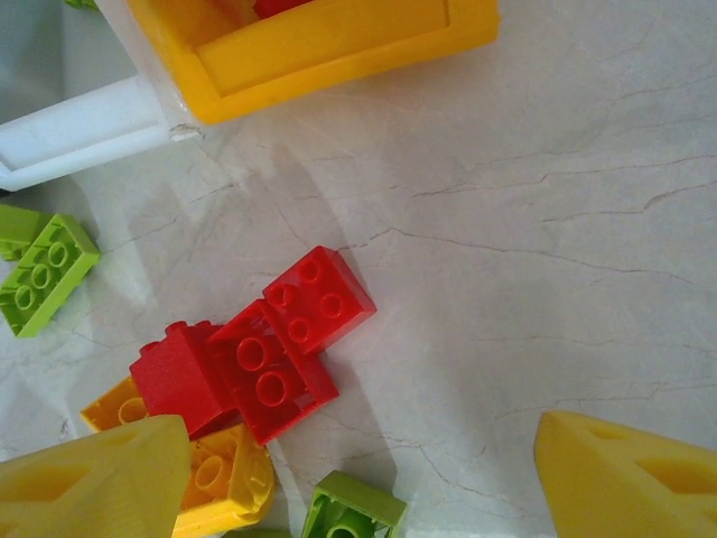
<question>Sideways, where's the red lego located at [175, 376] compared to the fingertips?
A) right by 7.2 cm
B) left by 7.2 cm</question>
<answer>B</answer>
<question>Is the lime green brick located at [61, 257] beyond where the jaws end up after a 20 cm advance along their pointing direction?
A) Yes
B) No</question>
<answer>B</answer>
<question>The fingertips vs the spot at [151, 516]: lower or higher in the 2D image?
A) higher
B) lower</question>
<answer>A</answer>
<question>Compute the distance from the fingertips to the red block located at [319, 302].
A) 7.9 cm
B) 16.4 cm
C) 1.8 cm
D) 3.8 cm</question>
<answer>A</answer>
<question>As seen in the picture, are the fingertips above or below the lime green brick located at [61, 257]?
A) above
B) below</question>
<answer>B</answer>
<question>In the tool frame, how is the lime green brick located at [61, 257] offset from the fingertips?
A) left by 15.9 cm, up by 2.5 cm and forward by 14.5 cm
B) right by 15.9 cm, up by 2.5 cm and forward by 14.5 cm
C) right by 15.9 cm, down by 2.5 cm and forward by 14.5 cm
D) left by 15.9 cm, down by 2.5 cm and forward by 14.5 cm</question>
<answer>D</answer>
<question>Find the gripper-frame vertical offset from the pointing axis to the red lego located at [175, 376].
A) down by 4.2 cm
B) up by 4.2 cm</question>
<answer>A</answer>
